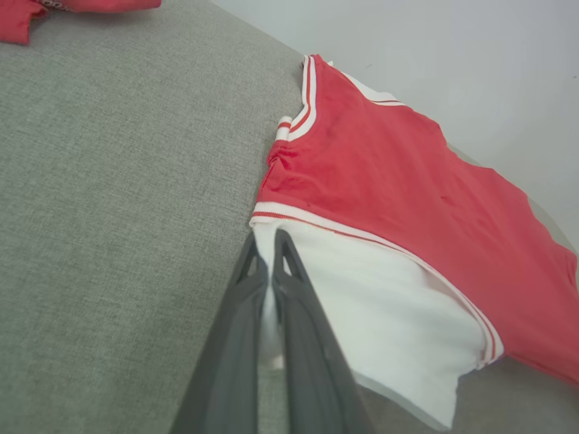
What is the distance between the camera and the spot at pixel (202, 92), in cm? The spot at pixel (202, 92) sits about 20.5 cm away.
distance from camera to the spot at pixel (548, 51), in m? It's about 0.595 m away.
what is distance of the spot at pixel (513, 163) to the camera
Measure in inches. Around 31.5 in.
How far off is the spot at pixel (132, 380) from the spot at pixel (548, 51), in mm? Roughly 843 mm in a straight line.
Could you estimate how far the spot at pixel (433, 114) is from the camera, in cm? Somewhere near 68.5 cm.
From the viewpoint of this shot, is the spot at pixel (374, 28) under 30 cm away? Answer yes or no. no
